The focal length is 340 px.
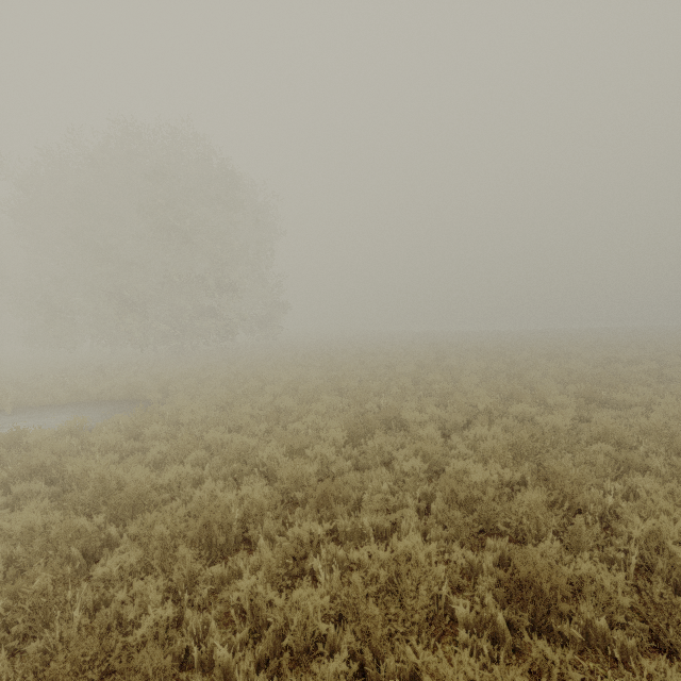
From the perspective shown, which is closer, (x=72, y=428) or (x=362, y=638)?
(x=362, y=638)

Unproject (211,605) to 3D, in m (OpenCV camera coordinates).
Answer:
(-1.41, 2.90, 3.72)

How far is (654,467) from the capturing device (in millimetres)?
5684

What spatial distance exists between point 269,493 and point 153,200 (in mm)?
22449

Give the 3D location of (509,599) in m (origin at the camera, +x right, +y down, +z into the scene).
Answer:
(1.81, 2.79, 3.66)

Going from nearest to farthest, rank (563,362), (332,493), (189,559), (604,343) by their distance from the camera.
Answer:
(189,559), (332,493), (563,362), (604,343)

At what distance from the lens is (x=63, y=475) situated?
668 centimetres

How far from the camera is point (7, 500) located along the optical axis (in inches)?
229

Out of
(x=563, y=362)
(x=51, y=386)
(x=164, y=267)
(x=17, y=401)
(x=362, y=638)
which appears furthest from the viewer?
(x=164, y=267)

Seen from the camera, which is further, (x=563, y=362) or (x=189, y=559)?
(x=563, y=362)

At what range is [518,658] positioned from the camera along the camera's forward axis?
3041mm

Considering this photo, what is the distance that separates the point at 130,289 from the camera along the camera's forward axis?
71.7ft

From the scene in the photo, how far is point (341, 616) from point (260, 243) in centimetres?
2994

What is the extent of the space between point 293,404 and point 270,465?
419 centimetres

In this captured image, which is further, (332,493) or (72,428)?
(72,428)

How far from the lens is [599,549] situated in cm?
437

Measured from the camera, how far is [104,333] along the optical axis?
2623 centimetres

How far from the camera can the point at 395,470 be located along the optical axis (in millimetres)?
6168

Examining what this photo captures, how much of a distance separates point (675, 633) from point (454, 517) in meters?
2.14

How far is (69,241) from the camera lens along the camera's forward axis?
77.4ft

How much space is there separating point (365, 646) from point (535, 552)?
1992 mm
